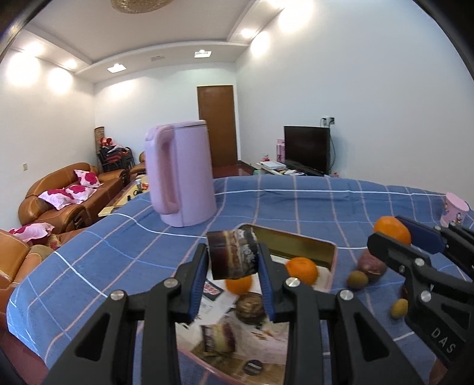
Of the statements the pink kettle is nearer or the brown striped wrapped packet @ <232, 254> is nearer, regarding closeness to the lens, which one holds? the brown striped wrapped packet is nearer
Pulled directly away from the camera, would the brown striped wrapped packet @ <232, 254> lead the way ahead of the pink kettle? no
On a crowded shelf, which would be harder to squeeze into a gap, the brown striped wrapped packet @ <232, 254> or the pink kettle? the pink kettle
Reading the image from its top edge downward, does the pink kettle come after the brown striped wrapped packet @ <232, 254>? no
